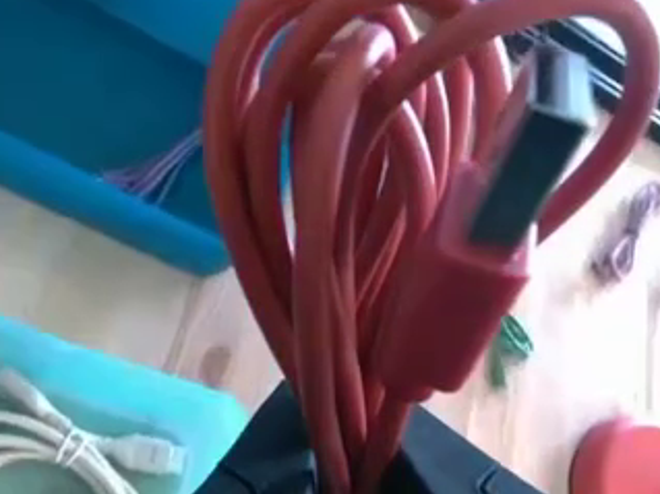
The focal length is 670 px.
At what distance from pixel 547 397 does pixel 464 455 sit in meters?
0.508

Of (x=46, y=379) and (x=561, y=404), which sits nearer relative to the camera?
(x=46, y=379)

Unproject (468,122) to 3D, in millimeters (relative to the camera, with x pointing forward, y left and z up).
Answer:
(82, -16, 14)

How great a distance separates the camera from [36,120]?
17.06 inches

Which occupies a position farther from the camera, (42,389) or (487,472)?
(42,389)

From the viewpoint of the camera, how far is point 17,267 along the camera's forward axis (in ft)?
1.277

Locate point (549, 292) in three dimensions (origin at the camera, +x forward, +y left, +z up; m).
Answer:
(0.601, -0.191, -0.041)

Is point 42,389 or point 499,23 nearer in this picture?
point 499,23

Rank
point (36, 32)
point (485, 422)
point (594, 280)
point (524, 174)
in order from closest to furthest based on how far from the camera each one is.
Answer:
1. point (524, 174)
2. point (36, 32)
3. point (485, 422)
4. point (594, 280)

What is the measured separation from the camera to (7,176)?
0.386m

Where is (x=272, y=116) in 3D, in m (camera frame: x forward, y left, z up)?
(0.070, 0.006, 0.013)

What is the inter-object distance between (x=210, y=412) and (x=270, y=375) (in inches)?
2.34

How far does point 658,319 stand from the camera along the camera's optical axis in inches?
25.94

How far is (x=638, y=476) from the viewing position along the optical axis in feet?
1.712

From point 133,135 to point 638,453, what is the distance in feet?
1.491

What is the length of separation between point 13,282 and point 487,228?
38.0cm

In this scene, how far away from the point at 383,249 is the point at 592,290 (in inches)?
23.61

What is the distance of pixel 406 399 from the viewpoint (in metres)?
0.077

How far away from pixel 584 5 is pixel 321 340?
0.140ft

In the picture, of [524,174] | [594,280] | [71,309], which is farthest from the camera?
[594,280]

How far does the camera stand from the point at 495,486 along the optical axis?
0.227 ft

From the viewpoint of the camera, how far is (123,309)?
41.0 centimetres

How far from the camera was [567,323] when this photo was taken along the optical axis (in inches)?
23.48
